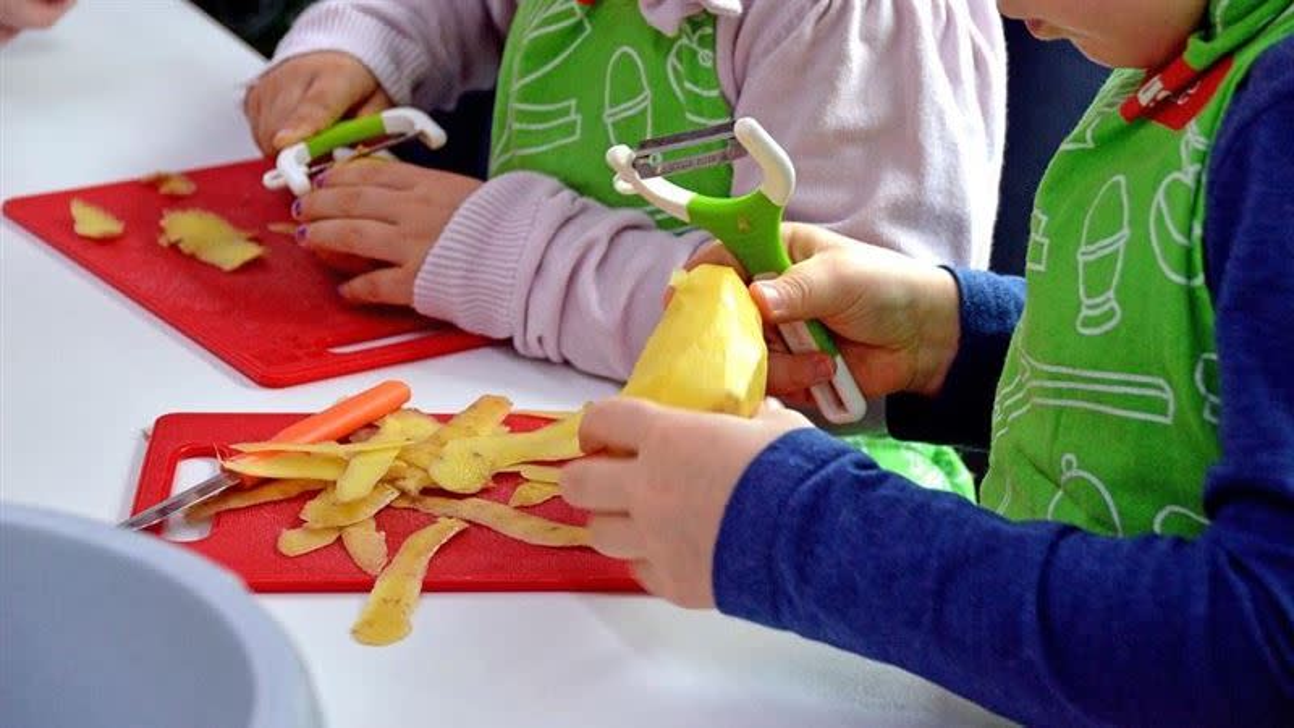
Along the viewing direction, how far away is point x=414, y=562?
Answer:
Measured from the camera, point x=414, y=562 is 42.4 inches away.
Tell me how far into the scene the red cutting board at x=332, y=563 sits, measured from the camera.
Answer:
The range from the camera to the red cutting board at x=332, y=563 is 42.4 inches.
If I'm looking through this camera, how far away is the green-handled vegetable peeler at x=740, y=227?
Answer:
From the viewpoint of this photo, the green-handled vegetable peeler at x=740, y=227 is 45.0 inches away.
Checking: how far is the knife with orange handle from my camera right now?
Answer:
The range from the camera to the knife with orange handle is 45.7 inches.
Does the gap between the lens and point x=520, y=364 exceed 120 inches? Return a boolean.
Answer:
False
What's the as-the-crow-flies distance from the knife with orange handle at x=296, y=435 to the red cutting board at x=332, y=563?
Answer:
Between the knife with orange handle at x=296, y=435 and the red cutting board at x=332, y=563, the distance is 3.9 inches.
How far is it from point x=1042, y=442 over to the green-handled vegetable peeler at x=740, y=227?
Answer:
The green-handled vegetable peeler at x=740, y=227 lies at a distance from point x=1042, y=442 of about 6.7 inches.
How far would I have to move to get from point x=60, y=492 to point x=414, y=562 in a straight line?
Answer:
The segment joining point x=60, y=492 and point x=414, y=562 has a length of 6.7 inches.
